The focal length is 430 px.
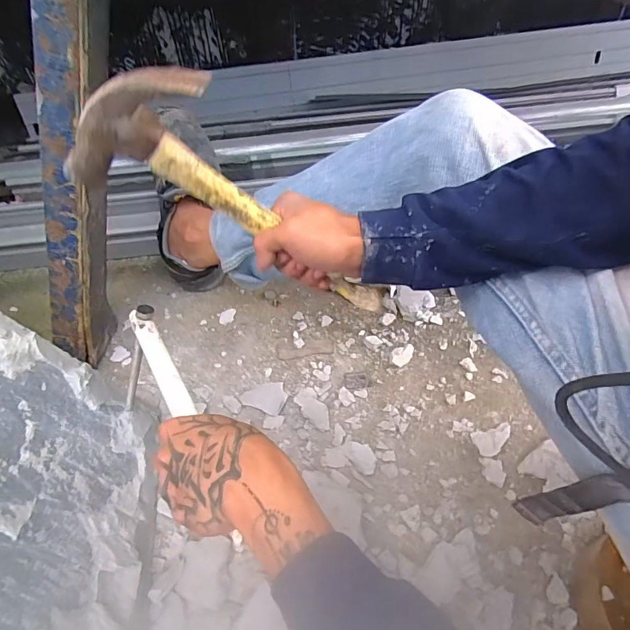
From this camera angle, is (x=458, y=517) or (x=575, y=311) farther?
(x=458, y=517)

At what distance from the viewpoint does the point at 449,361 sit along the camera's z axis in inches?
24.45

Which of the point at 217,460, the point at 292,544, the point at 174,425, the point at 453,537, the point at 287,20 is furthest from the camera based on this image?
the point at 287,20

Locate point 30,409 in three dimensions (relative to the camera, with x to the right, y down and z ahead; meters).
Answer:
(-0.258, 0.086, 0.394)

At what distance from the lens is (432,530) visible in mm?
476

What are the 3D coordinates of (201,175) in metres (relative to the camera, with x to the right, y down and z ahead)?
(-0.085, -0.104, 0.324)

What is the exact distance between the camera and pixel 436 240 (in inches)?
12.67

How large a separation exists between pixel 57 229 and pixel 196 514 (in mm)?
390

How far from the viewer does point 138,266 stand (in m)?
0.777

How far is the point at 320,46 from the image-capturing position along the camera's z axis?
1051 millimetres

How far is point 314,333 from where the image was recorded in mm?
660

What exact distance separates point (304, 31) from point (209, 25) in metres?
0.215

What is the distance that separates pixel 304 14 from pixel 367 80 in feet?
0.654

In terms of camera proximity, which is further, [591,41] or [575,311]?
[591,41]

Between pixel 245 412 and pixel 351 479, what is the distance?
0.531ft

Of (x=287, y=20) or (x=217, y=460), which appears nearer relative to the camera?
(x=217, y=460)

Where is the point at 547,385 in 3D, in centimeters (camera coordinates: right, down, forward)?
(17.6, 5.3, 32.9)

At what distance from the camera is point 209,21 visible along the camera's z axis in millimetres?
949

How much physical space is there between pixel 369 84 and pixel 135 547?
3.356ft

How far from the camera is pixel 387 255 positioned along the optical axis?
340 millimetres

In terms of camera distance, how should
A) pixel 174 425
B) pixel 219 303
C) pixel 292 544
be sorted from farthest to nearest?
pixel 219 303 > pixel 174 425 > pixel 292 544

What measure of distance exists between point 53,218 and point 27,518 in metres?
0.322

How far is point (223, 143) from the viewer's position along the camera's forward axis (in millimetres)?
879
